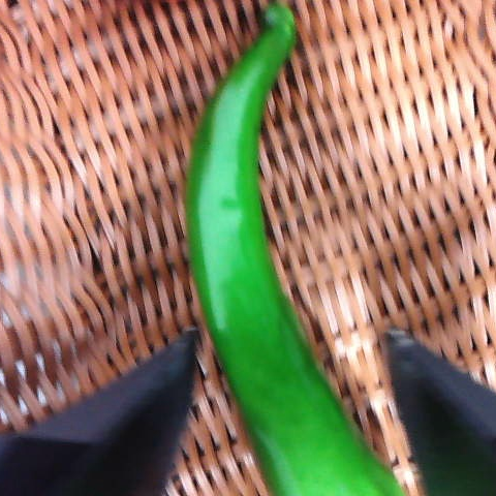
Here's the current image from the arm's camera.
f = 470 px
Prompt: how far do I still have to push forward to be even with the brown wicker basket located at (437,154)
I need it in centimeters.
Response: 4 centimeters

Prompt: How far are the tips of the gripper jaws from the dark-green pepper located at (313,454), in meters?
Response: 0.03 meters

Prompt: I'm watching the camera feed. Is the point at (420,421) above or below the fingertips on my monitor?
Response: below

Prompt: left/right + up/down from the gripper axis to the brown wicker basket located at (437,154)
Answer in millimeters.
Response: 47 millimeters right, 47 millimeters up

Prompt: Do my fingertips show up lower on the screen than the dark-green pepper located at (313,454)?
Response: no

